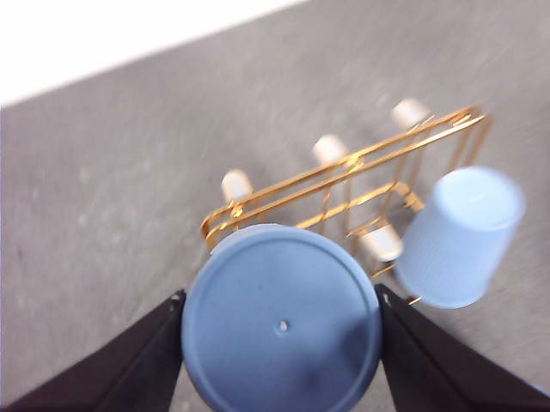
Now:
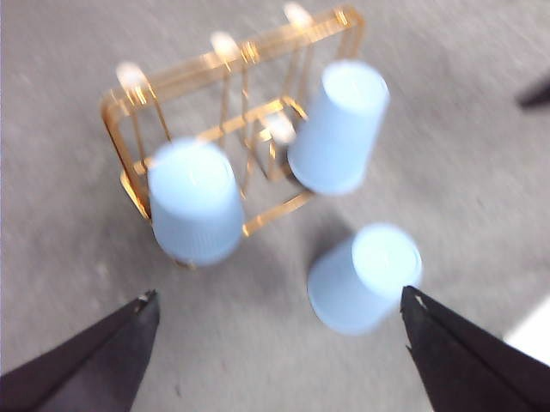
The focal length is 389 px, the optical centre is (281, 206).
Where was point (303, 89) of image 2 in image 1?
[414, 175]
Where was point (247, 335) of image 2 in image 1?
out of view
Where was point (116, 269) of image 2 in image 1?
hidden
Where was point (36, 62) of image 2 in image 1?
[160, 152]
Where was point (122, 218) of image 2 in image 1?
hidden
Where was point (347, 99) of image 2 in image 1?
[467, 213]
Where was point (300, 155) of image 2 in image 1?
[407, 258]
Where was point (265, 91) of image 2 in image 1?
[371, 177]
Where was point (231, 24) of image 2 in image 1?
[339, 108]
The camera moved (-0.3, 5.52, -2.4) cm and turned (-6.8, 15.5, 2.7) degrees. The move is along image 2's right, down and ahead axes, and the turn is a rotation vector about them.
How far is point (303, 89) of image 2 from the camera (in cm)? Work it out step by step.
Match in image 1: (414, 175)
Lens distortion: small
Corrected for the turn = (414, 175) rotated by (6.8, -15.5, -2.7) degrees = (303, 127)
Parallax in y = 127 - 89 = 38 px
Pixels from centre = 127 - 206 = -79 px
Depth = (focal length * move down - pixels from centre * move ahead) / parallax = (389 * 5.52 - (-79) * (-2.4)) / 38 = (2147.28 - 189.6) / 38 = 1957.68 / 38 = 51.5 cm
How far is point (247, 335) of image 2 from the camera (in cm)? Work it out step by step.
Match in image 1: out of view, so can't triangulate
Depth ~ 37.0 cm
